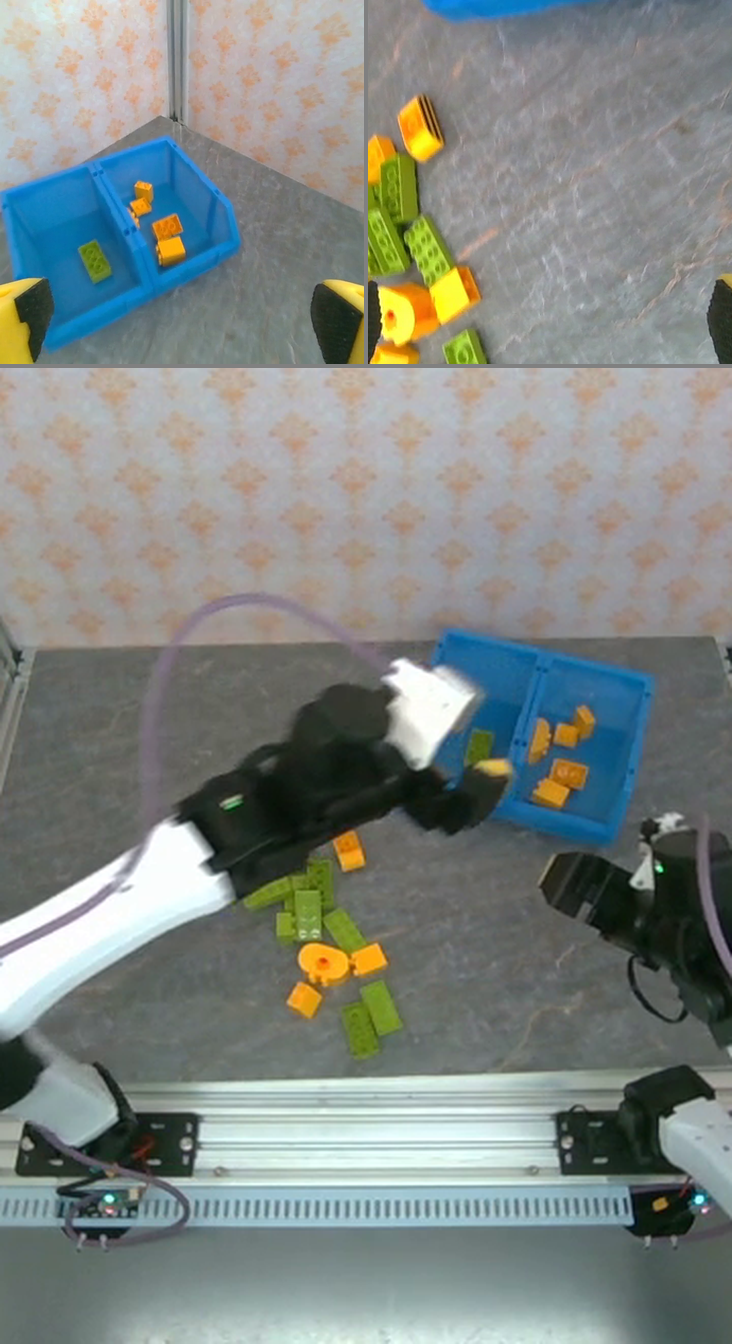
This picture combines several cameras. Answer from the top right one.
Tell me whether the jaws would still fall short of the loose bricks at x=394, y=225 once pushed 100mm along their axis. Yes
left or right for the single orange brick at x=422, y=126 Left
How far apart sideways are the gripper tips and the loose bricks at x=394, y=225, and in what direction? 144mm to the left
